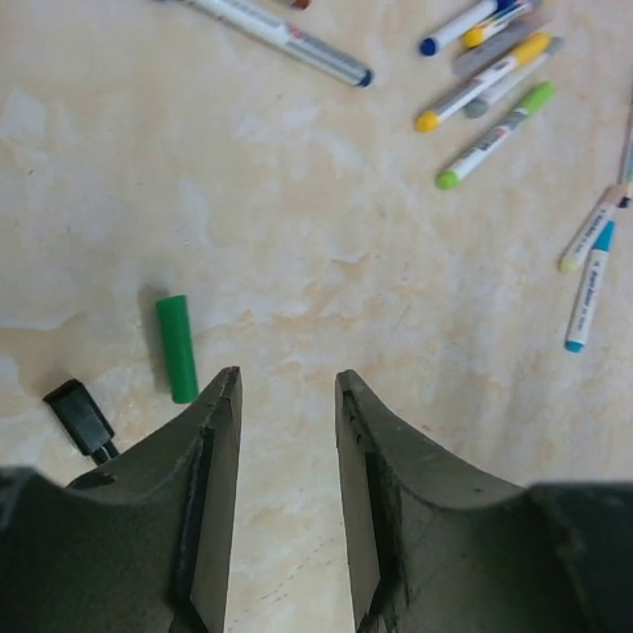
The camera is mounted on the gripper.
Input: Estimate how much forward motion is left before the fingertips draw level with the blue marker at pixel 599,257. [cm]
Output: 24.0 cm
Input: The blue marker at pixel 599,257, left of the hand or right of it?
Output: right
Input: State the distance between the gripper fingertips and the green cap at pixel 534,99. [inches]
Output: 12.2 in
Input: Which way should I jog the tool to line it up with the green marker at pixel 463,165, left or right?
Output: right
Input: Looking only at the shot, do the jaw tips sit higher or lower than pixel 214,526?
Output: higher
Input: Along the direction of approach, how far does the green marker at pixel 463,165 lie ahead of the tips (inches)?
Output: 7.2 in
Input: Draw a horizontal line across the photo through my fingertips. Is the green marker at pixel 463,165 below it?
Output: no
